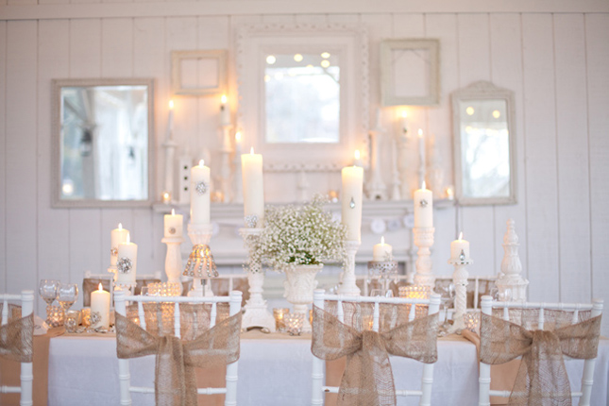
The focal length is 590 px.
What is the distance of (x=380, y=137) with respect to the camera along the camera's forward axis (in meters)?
3.75

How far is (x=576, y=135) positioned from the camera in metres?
3.81

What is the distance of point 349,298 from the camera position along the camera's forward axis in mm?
1680

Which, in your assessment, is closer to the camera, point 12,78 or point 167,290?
point 167,290

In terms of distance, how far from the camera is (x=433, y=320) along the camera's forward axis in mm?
1641

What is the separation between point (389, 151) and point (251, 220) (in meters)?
1.88

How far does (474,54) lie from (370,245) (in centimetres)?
140

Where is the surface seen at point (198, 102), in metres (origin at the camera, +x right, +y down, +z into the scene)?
(-0.68, -0.65, 3.80)

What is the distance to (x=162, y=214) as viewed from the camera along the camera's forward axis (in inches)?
149

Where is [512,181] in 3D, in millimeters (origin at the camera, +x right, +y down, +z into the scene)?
(1320, -135, 3762)

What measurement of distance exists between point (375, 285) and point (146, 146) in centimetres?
212

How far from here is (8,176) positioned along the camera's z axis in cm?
381

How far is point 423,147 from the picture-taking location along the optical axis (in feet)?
12.2

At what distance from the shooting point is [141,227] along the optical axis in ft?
12.4

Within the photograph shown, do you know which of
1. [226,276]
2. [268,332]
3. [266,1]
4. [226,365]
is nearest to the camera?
[226,365]

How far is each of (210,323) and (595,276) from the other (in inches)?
118

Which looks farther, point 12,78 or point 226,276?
point 12,78

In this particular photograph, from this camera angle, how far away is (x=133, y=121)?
378 centimetres

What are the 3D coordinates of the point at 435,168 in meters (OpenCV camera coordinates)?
(0.82, -0.22, 3.70)

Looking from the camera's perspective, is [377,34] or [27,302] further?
[377,34]

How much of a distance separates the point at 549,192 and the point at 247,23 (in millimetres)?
2213

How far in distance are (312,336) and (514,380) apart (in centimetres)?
63

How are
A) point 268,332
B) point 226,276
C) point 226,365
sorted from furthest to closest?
point 226,276
point 268,332
point 226,365
